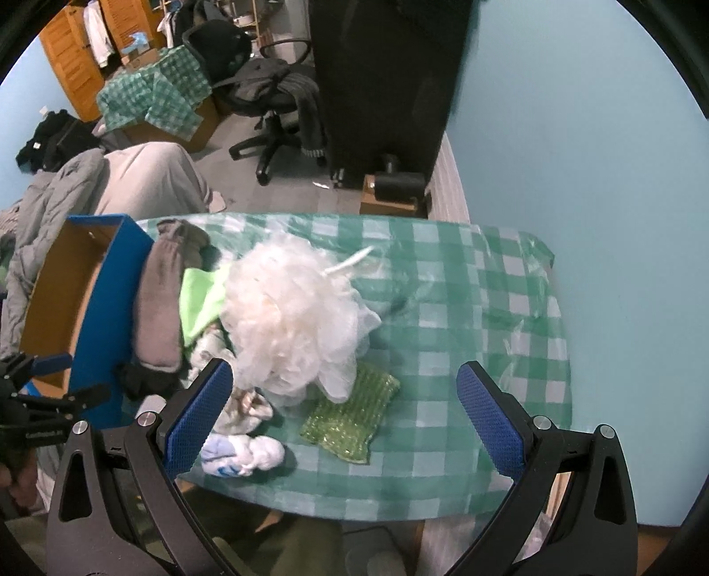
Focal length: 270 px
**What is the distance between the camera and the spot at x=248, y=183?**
136.2 centimeters

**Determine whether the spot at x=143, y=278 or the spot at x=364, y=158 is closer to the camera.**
The spot at x=143, y=278

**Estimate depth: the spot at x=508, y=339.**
30.1 centimeters

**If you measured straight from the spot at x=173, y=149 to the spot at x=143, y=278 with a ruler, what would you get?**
106.0 centimeters

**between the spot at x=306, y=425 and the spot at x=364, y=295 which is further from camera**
The spot at x=364, y=295

